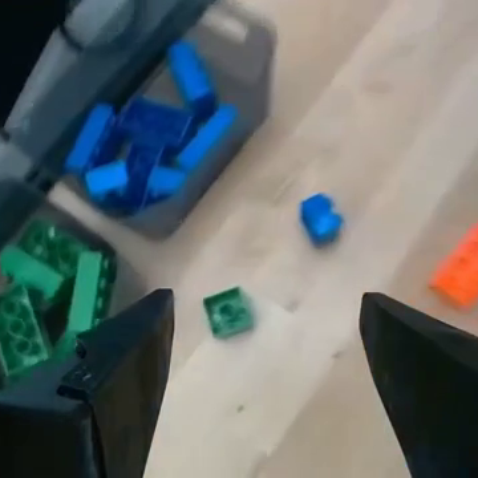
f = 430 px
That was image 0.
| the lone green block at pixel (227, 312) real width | 38 millimeters |
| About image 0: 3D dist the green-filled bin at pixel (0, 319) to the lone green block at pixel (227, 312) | 176 millimeters |
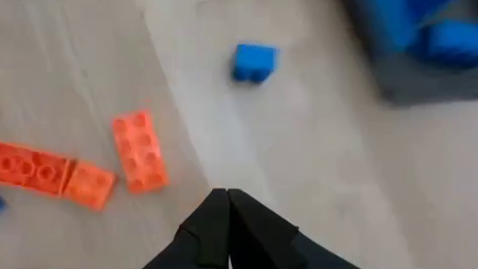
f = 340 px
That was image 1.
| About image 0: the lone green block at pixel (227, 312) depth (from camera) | 348 millimeters |
